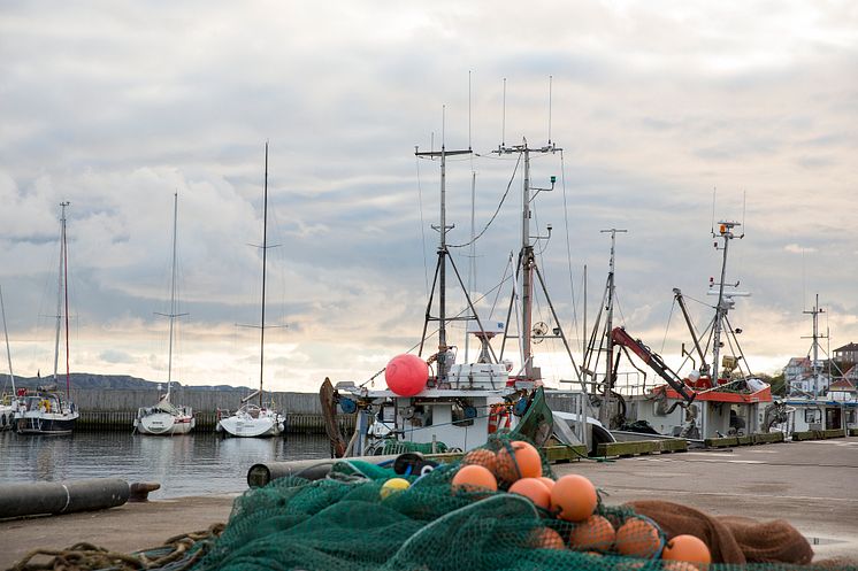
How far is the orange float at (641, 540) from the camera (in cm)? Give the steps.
Opposite edges: (615, 538), (661, 538)
Real span ≈ 25.0 cm
Apparent span = 661 - 615 = 46 px
Focal length ≈ 1100 px
Depth = focal length * real span / apparent span = 1100 * 25.0 / 46 = 597.8 cm
